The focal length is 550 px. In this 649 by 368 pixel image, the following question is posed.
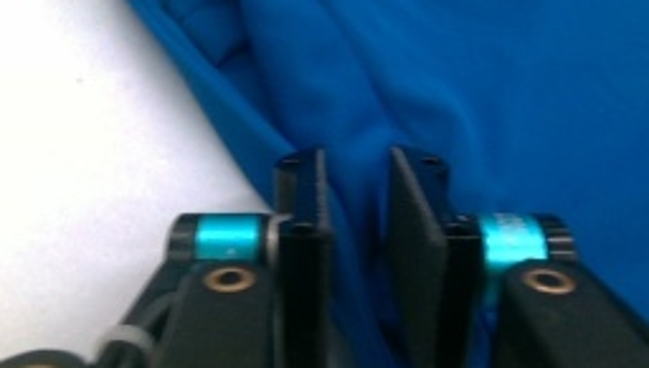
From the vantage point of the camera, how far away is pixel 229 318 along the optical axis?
6.3cm

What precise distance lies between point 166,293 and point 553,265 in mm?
53

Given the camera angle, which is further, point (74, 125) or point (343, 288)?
point (74, 125)

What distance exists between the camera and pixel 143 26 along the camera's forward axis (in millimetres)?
135

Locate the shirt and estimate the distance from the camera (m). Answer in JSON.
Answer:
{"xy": [594, 77], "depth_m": 0.135}

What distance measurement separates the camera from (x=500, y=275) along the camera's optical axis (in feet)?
0.256

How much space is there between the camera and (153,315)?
0.229ft

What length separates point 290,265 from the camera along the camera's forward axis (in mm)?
76

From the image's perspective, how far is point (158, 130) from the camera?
0.124 metres

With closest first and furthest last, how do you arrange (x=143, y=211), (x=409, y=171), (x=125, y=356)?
1. (x=125, y=356)
2. (x=409, y=171)
3. (x=143, y=211)

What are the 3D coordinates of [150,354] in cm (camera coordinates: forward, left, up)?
(6.4, 2.1, -2.0)

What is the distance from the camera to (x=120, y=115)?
12.5 cm

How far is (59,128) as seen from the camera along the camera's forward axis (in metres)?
0.122

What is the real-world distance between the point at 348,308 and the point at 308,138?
0.034 meters

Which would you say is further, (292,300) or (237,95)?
(237,95)

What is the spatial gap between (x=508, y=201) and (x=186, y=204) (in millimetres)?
65

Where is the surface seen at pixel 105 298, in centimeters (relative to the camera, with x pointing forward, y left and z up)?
(10.4, 4.2, -2.2)

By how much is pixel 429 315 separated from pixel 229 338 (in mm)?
33
